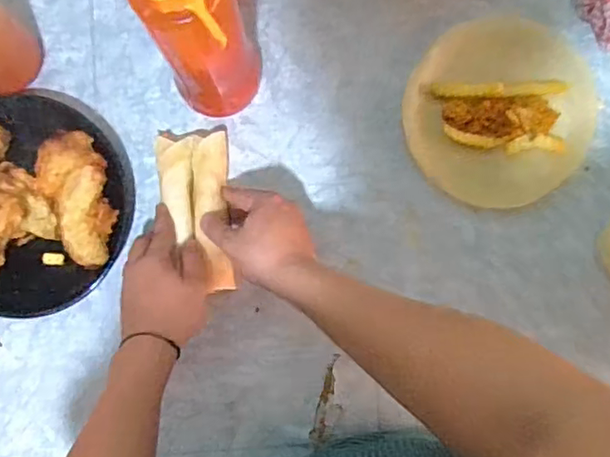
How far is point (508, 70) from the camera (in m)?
0.55
